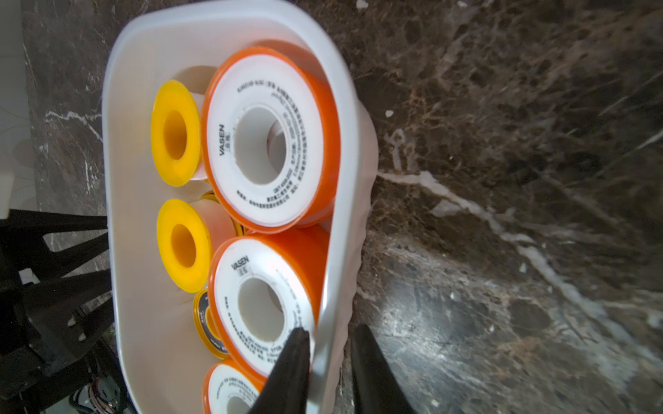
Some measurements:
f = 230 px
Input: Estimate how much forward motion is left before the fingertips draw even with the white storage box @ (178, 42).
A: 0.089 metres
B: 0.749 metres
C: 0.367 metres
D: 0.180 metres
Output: A
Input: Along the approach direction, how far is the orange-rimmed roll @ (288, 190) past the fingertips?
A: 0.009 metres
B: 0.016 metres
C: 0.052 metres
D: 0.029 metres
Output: D
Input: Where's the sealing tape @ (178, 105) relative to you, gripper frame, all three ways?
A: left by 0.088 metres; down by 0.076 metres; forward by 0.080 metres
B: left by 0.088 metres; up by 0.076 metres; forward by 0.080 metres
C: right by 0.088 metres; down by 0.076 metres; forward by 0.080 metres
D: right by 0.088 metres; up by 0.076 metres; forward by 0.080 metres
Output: B
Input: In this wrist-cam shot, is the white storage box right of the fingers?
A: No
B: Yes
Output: A
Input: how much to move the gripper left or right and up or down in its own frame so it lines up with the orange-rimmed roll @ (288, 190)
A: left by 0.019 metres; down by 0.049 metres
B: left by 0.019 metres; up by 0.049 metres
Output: B
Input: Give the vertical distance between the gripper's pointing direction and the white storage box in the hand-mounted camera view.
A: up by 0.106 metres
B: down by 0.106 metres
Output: A
